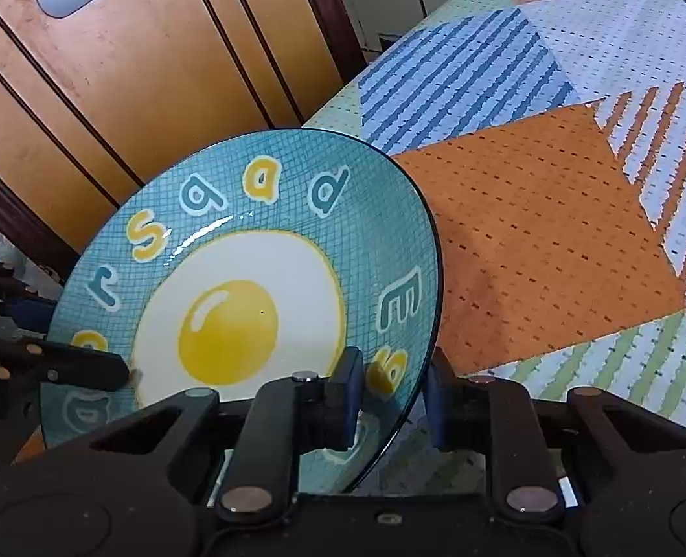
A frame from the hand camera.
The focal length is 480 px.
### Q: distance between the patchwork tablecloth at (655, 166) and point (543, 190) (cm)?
Approx. 6 centimetres.

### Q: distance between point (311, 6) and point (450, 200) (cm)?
Approx. 31 centimetres.

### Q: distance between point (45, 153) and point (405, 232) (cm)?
Approx. 33 centimetres.

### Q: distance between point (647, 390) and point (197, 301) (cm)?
Approx. 20 centimetres.

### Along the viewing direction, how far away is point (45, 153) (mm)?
Approx. 344 millimetres.

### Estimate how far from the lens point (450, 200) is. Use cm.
Approx. 21 centimetres.

